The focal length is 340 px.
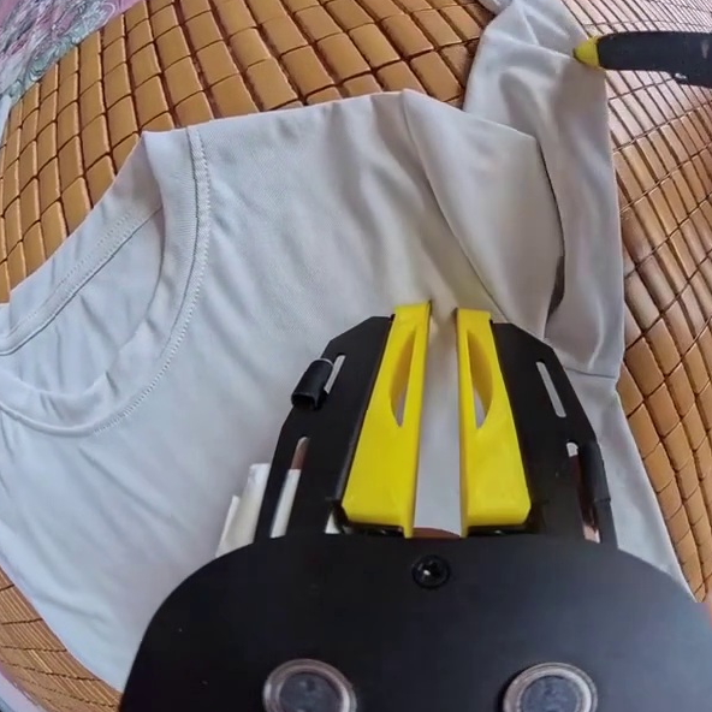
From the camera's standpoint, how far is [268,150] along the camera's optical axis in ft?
0.552

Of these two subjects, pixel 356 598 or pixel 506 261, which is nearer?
pixel 356 598

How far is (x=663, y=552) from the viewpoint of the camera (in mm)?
188

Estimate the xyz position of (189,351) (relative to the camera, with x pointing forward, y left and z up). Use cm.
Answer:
(18.2, 9.3, 0.0)

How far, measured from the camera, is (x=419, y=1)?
166 mm

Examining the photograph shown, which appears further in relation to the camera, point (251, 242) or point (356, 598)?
point (251, 242)

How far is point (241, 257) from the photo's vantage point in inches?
6.98

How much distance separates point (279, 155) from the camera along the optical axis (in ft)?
0.555

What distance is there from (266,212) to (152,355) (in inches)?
4.09

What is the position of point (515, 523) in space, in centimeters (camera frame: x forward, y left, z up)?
(6.0, -3.0, -3.6)

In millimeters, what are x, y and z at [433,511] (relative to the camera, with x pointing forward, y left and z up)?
(180, -39, -89)

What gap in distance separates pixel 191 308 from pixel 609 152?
27.8 centimetres

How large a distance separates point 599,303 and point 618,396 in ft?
0.248

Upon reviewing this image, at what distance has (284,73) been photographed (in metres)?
0.173

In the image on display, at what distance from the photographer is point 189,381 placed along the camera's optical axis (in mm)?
183

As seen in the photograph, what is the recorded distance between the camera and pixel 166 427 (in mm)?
184

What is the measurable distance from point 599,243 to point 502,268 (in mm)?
69

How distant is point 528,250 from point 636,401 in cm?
14.2

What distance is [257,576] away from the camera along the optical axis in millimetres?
55

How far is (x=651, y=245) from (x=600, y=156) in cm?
8.8
